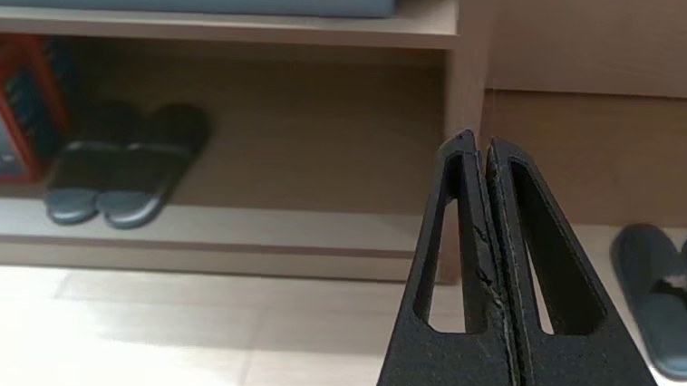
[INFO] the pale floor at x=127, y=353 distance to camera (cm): 86.3
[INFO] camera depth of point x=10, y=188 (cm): 100.2
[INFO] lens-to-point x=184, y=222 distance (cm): 93.3
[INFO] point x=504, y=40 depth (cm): 114.6
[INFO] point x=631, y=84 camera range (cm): 117.1
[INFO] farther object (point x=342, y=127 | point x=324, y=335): point x=342, y=127
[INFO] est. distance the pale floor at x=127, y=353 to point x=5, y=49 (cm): 48.6
